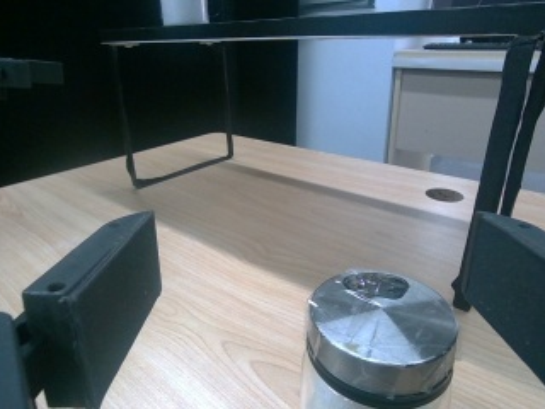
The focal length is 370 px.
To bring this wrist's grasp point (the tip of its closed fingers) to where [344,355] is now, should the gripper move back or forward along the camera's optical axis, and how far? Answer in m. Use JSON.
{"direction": "forward", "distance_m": 0.040}

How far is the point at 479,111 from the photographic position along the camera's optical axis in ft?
5.141

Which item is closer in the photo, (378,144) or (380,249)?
(380,249)

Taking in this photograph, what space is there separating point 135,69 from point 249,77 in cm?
51.7

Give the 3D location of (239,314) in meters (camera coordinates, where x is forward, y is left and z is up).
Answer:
(0.352, 0.031, -0.104)

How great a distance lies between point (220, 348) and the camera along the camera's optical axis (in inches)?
12.26

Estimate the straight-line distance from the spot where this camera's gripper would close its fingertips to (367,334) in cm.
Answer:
7.3

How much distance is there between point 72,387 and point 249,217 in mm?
486

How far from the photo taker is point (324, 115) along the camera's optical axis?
2.197 meters

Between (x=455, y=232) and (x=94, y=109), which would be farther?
(x=94, y=109)

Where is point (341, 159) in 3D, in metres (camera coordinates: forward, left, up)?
(0.829, -0.155, 0.101)

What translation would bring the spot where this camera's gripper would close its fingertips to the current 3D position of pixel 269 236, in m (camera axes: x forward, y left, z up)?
(0.384, 0.014, -0.036)

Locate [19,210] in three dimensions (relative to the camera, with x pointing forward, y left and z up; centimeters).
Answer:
(58.4, 39.6, -0.9)

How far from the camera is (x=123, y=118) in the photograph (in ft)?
2.200

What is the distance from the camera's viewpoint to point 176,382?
280 mm

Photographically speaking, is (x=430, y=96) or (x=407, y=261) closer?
(x=407, y=261)

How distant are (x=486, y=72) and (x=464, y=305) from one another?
150.0cm

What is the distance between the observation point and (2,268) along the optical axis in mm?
430

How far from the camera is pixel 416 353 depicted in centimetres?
14.7

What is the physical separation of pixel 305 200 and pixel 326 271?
21.6cm

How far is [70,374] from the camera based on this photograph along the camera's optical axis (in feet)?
0.209

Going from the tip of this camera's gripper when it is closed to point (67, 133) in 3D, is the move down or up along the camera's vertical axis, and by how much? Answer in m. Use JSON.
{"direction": "up", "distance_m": 0.184}

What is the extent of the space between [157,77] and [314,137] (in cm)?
136.5

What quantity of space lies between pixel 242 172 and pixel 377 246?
14.24 inches

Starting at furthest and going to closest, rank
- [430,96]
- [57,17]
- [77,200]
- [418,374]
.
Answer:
1. [430,96]
2. [57,17]
3. [77,200]
4. [418,374]

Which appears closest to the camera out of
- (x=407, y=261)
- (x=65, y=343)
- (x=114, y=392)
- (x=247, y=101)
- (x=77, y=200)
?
(x=65, y=343)

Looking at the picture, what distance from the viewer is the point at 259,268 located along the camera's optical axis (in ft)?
1.389
